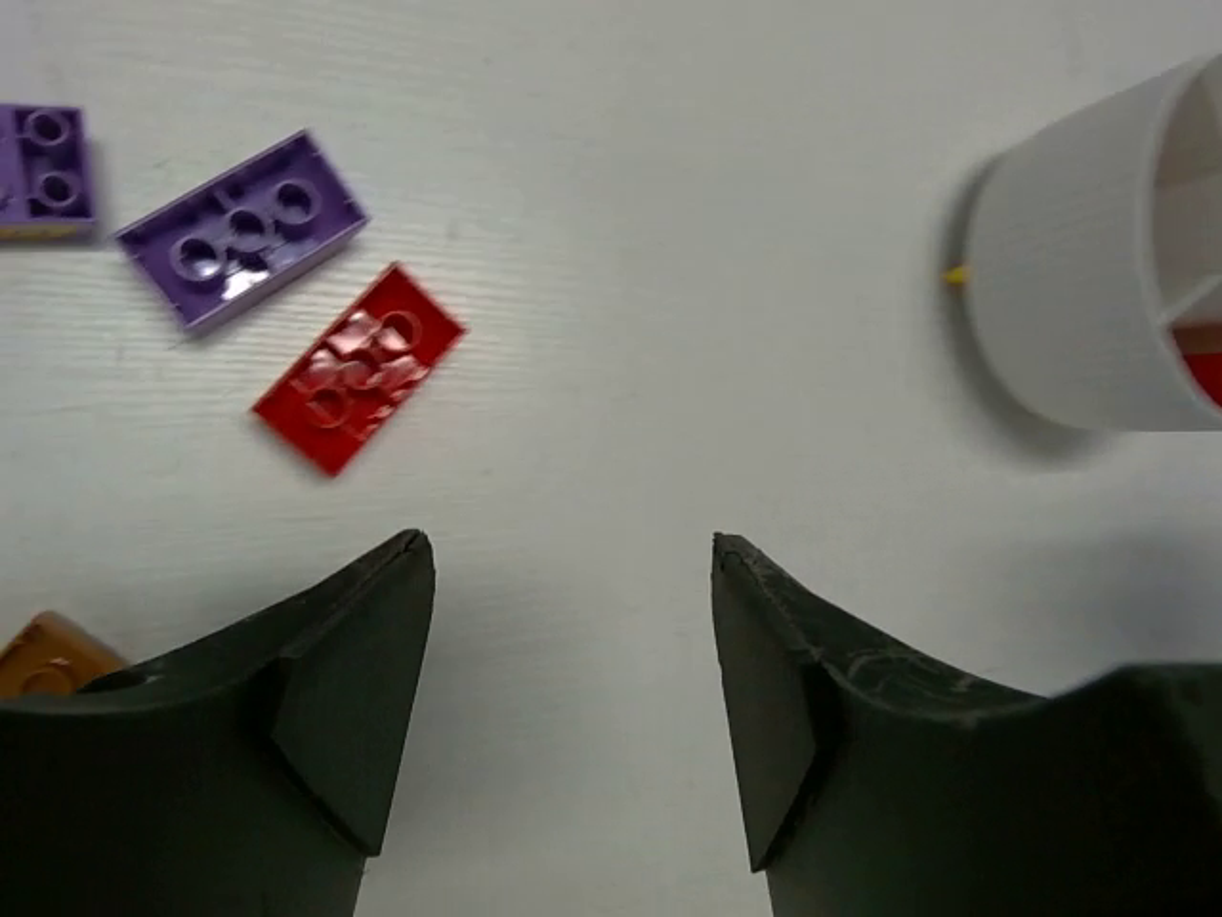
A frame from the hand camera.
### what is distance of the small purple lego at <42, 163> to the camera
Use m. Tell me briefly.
0.202 m.

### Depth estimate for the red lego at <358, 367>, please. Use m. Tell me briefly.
About 0.231 m from the camera.

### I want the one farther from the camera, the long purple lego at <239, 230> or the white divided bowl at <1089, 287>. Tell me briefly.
Farther: the white divided bowl

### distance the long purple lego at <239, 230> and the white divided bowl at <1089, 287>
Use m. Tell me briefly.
approx 0.303 m

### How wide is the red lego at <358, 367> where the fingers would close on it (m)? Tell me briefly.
About 0.031 m, judging by the image.

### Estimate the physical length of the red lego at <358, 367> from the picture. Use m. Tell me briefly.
I'd say 0.062 m.

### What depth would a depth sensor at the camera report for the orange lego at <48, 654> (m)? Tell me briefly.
Looks like 0.211 m.

